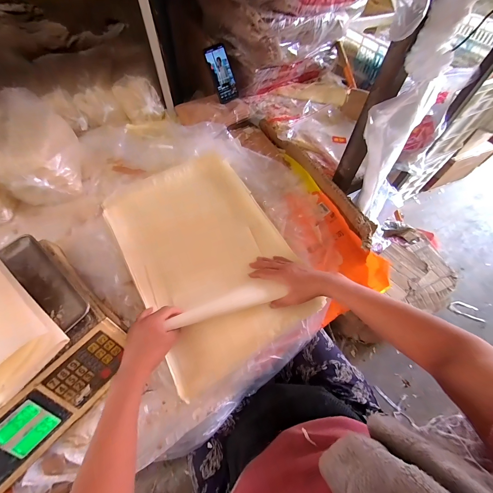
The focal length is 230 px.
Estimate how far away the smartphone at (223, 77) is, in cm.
77.1
